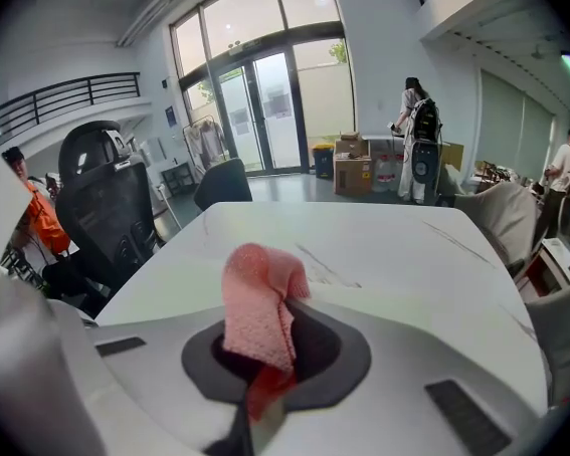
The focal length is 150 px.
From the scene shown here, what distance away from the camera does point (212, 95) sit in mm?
2395

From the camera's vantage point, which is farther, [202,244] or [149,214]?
[149,214]

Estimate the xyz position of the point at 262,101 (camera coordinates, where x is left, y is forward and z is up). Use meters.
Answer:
(0.413, 2.366, 2.409)

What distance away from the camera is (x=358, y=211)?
315mm

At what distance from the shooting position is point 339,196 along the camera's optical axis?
2072 mm

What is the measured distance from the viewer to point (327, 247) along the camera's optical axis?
0.245 meters

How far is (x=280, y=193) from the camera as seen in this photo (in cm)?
246.9

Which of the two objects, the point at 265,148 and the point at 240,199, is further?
the point at 265,148

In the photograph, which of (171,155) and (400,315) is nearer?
(400,315)

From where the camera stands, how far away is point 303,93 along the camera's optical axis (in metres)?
2.157

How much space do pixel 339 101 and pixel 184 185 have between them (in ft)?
13.144

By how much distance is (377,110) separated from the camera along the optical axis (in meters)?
1.810

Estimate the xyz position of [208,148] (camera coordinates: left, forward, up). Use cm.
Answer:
(152.6, 261.5, 159.3)

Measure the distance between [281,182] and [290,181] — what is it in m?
0.156

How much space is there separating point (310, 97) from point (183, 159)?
3.200m

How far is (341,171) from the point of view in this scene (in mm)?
1896

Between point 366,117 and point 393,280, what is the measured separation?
2.792 meters
